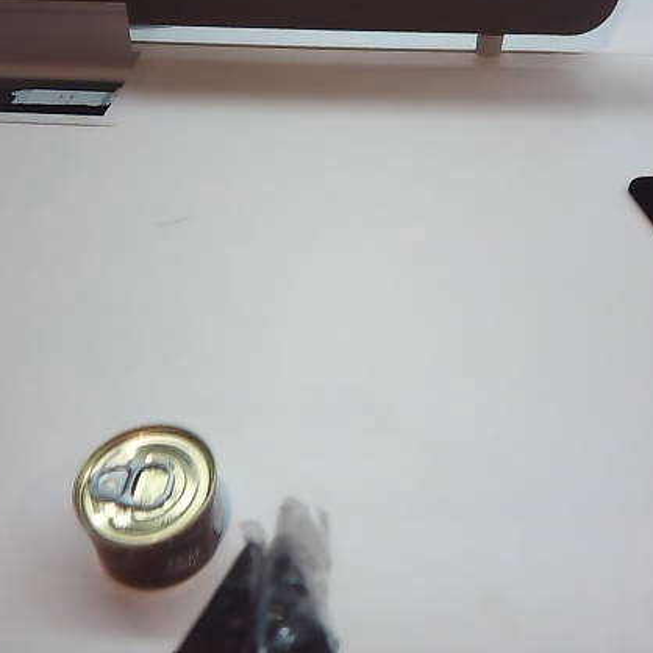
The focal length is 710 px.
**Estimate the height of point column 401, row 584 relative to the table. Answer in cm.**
0.0cm

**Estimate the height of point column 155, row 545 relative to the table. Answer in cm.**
3.2cm

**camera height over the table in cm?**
27.8cm

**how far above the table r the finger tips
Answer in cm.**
18.7cm

